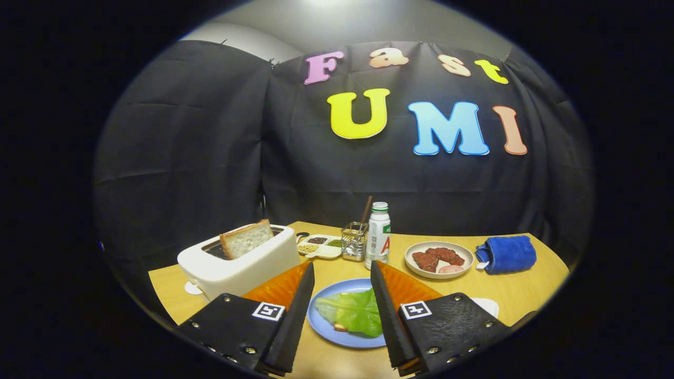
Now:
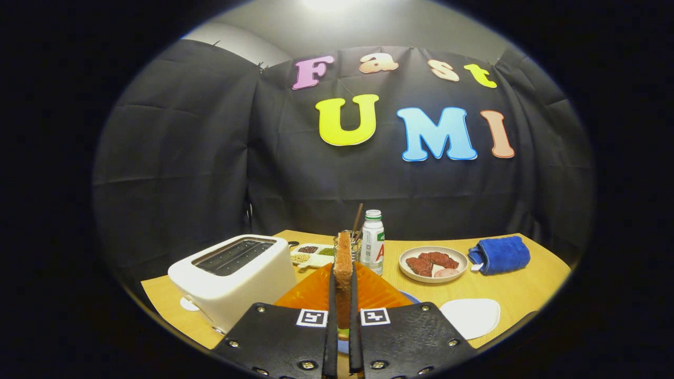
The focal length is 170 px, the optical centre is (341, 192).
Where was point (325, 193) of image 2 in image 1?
[336, 185]
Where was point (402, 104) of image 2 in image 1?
[413, 98]
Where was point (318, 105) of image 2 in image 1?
[329, 99]
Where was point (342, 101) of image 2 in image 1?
[353, 95]
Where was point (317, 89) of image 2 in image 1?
[329, 84]
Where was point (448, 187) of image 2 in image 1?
[459, 182]
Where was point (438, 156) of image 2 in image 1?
[449, 150]
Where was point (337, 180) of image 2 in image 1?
[348, 173]
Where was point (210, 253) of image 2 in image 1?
[220, 240]
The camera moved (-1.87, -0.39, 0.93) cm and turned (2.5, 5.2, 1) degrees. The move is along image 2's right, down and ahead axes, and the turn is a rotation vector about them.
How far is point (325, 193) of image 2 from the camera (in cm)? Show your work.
Same point in image 1: (336, 185)
Lens distortion: small
Corrected for the turn = (336, 185) rotated by (-2.5, -5.2, -1) degrees = (320, 193)
Parallax in x = 320 − 325 = -5 px, too small to triangulate
Estimated depth ≈ 77.7 cm
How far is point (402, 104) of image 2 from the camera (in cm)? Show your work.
Same point in image 1: (413, 98)
Lens distortion: too large to triangulate
Estimated depth ≈ 65.6 cm
